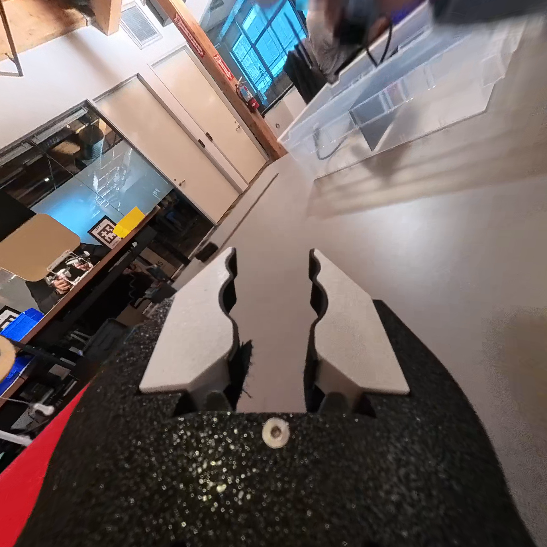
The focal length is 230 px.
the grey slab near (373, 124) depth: 321 mm.
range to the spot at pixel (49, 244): 1288 mm.
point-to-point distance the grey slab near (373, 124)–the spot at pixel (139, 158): 4318 mm.
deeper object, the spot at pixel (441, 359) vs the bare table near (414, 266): The bare table near (414, 266).
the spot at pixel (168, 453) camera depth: 46 mm.
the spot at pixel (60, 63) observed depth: 3005 mm.
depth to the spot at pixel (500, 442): 102 mm.
